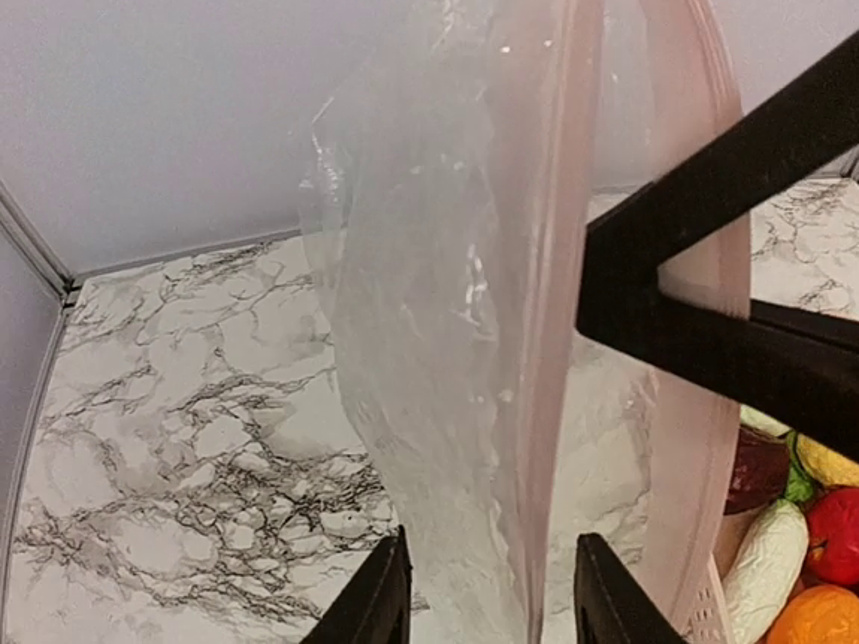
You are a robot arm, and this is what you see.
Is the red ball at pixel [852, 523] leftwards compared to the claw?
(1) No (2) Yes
1
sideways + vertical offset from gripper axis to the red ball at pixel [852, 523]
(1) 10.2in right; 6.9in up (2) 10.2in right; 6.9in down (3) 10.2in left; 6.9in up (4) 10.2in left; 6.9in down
2
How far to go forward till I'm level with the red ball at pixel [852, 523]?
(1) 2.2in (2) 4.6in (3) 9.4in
2
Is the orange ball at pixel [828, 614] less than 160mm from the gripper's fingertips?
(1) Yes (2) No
2
